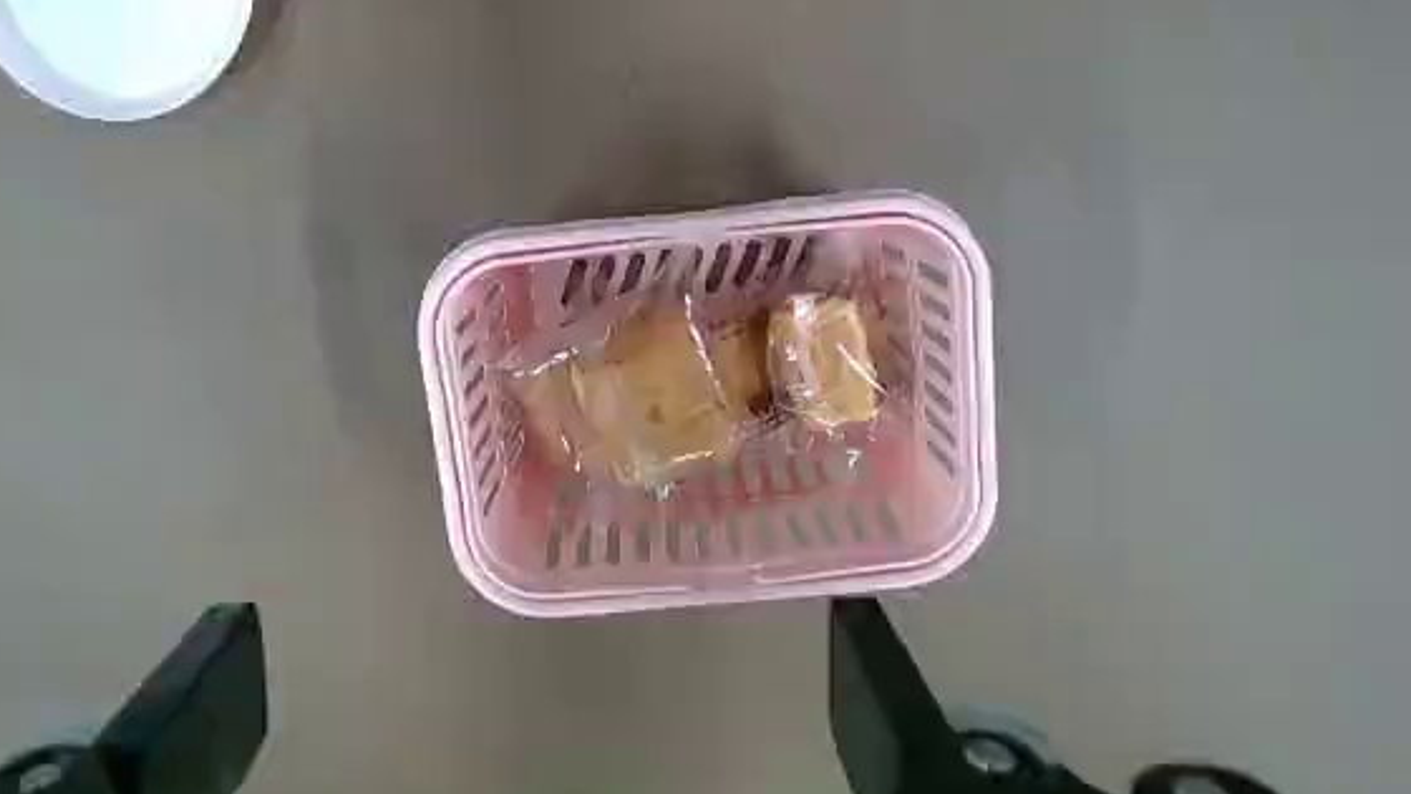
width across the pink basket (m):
0.19
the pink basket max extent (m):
0.27
